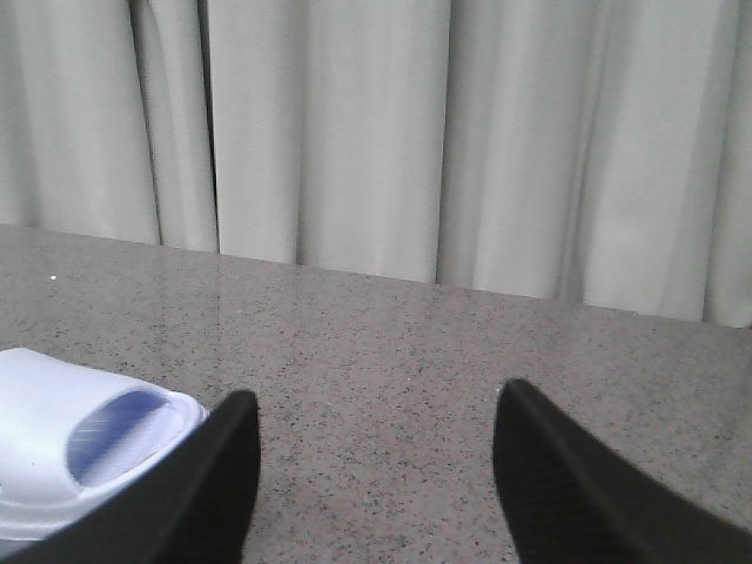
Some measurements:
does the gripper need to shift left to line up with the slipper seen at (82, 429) Yes.
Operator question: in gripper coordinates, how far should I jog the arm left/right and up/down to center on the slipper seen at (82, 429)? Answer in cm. Left 13.8 centimetres / down 9.5 centimetres.
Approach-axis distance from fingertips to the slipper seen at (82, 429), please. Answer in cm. 13.2 centimetres.
